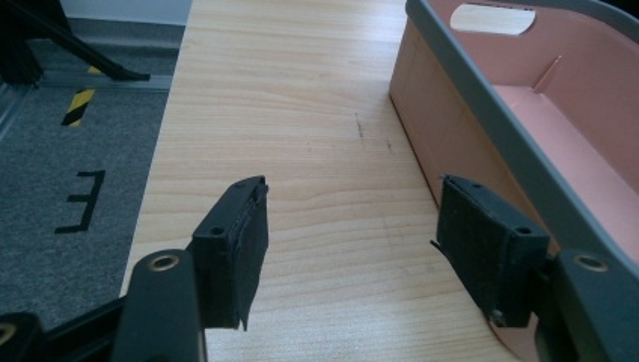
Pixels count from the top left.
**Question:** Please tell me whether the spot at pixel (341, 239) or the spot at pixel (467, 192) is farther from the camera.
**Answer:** the spot at pixel (341, 239)

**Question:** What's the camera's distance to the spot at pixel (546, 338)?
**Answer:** 6.5 centimetres

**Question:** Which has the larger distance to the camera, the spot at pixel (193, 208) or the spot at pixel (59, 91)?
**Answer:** the spot at pixel (59, 91)

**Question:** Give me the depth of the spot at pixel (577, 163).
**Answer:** 27.0 centimetres

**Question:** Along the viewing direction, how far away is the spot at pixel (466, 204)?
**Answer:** 8.7 centimetres

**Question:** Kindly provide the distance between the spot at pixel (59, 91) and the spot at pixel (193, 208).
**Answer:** 120.1 centimetres

